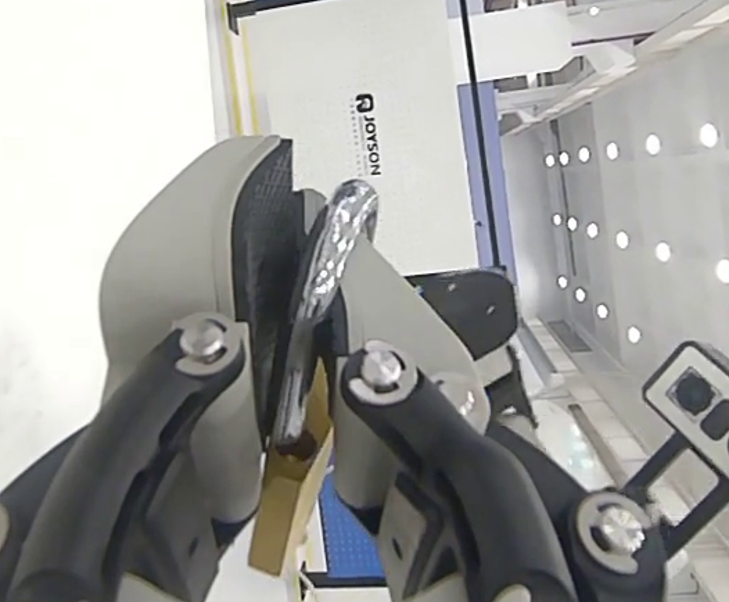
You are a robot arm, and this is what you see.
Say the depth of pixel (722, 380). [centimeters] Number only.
29.5

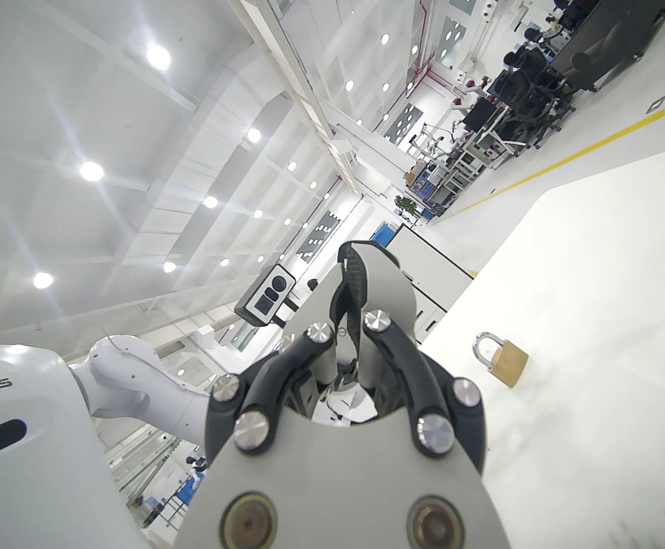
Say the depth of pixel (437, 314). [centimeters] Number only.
220.2

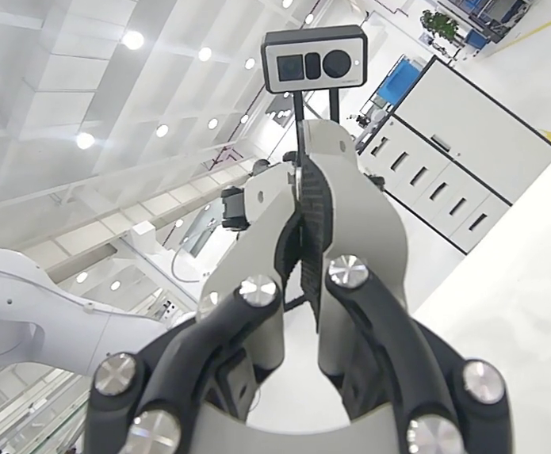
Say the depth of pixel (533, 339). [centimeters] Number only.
31.5

